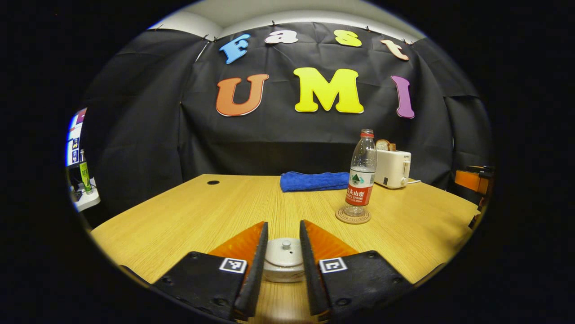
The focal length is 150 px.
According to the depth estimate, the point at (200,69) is 66 cm from the camera.
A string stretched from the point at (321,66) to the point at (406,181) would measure 78 cm.
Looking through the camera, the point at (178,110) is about 65 cm away.
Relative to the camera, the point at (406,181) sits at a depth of 41 cm.
